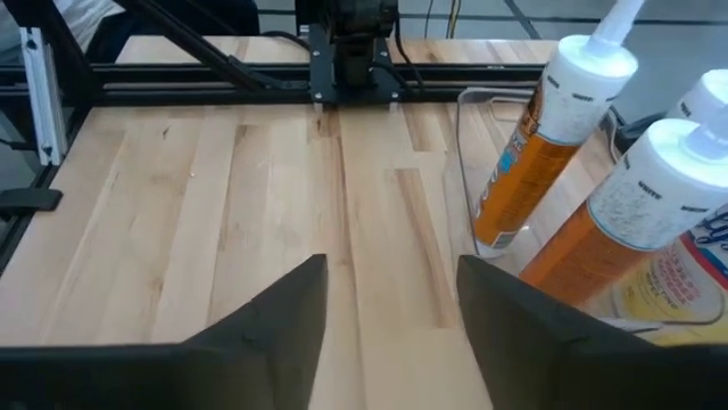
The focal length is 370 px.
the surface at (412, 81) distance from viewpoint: 556 millimeters
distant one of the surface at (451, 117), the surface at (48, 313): the surface at (451, 117)
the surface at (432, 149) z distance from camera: 488 millimeters
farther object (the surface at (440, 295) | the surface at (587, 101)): the surface at (440, 295)
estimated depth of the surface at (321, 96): 501 millimeters
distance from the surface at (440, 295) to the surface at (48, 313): 361 millimeters
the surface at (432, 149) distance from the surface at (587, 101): 266 millimeters
